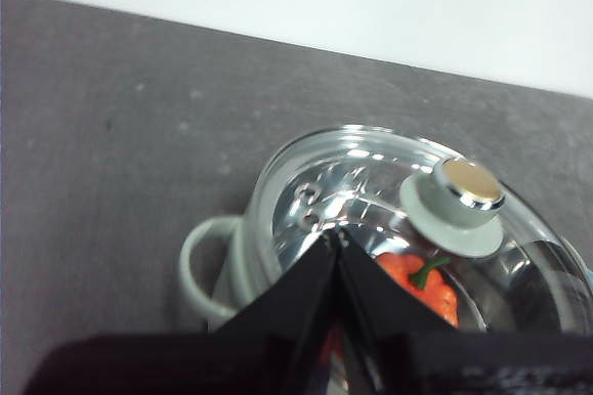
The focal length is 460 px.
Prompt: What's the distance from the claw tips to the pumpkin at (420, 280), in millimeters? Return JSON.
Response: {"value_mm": 207}

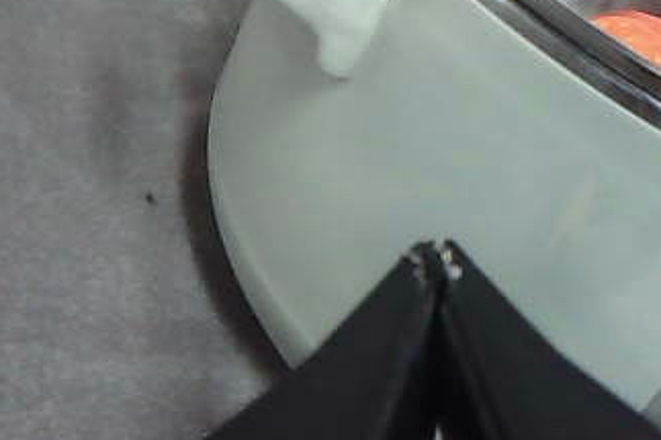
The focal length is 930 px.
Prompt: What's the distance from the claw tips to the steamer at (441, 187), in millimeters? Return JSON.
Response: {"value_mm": 62}

